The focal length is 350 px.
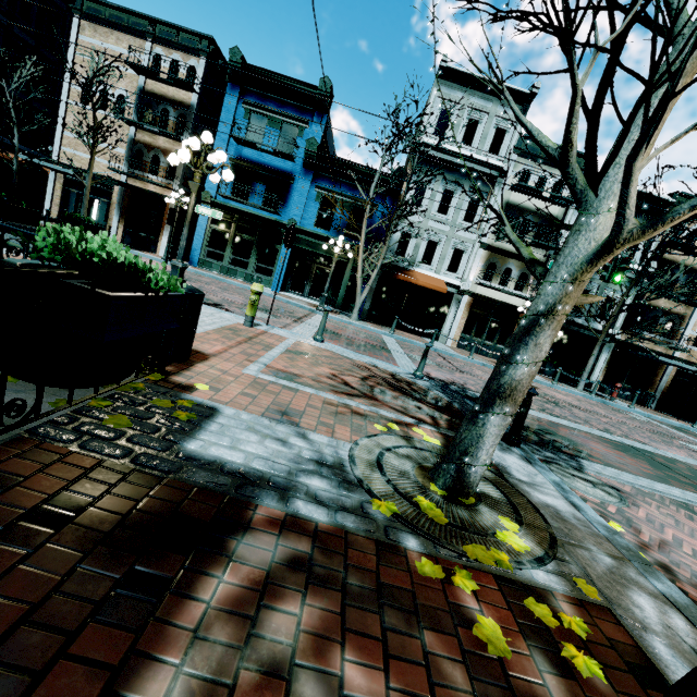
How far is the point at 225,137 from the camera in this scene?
19250 millimetres

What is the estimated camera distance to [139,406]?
2906 mm

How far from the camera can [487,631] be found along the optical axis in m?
1.76

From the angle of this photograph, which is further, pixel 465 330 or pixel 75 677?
pixel 465 330

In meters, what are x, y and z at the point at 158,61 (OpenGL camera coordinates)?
(-10.47, 15.81, -19.20)

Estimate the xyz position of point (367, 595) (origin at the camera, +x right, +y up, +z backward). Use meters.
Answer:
(0.10, -1.28, -1.81)

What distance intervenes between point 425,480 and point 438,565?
105cm

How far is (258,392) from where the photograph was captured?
4098mm

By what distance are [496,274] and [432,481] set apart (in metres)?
19.9

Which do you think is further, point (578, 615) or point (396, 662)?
point (578, 615)

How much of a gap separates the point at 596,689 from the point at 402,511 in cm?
128

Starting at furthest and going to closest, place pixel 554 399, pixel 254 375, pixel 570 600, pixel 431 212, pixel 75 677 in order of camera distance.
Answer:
pixel 431 212
pixel 554 399
pixel 254 375
pixel 570 600
pixel 75 677

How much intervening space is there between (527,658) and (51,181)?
27952 mm

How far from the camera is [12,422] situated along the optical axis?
223cm

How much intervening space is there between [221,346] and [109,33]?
24272 millimetres

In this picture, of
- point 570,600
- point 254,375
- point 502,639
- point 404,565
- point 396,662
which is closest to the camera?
point 396,662

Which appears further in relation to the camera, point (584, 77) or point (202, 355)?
point (202, 355)

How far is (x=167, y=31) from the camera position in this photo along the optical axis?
18766 millimetres

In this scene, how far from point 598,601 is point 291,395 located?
3.28m

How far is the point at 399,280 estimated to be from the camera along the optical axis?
20594mm

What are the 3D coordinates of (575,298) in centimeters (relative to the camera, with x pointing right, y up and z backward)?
(185, 40, -284)

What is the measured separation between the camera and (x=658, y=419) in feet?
54.9

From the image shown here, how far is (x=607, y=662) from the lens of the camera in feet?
6.09
